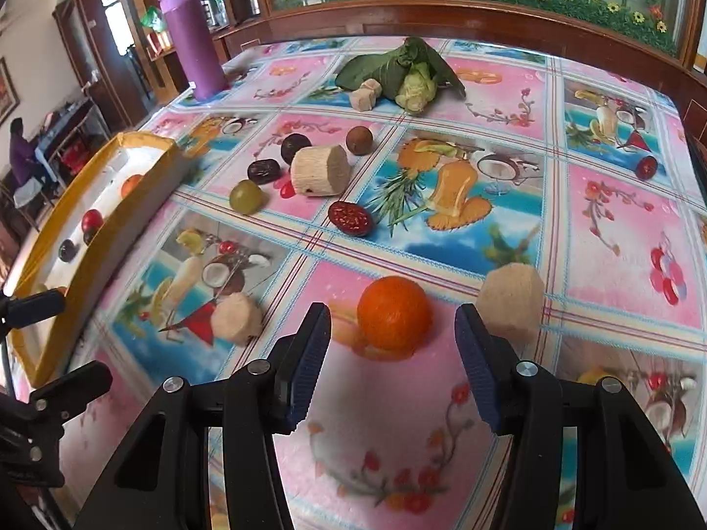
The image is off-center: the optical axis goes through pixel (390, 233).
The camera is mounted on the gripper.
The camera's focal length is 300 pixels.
Q: What translation vector, in m, points from the camera to the purple flask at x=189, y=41? Axes: x right, y down, z forward.
A: (-0.304, -0.290, 0.312)
